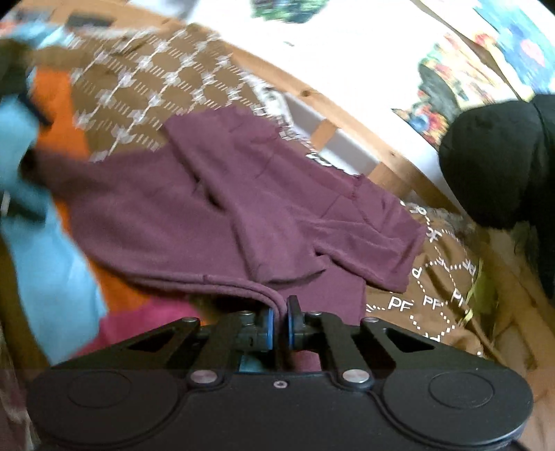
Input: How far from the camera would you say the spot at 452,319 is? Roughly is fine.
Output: 32 centimeters
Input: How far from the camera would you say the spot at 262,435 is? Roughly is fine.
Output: 4 centimeters
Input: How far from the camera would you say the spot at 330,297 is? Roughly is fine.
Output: 27 centimeters
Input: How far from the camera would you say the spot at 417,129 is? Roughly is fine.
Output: 64 centimeters
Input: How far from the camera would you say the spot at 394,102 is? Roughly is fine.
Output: 63 centimeters
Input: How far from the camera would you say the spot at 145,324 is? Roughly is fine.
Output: 15 centimeters
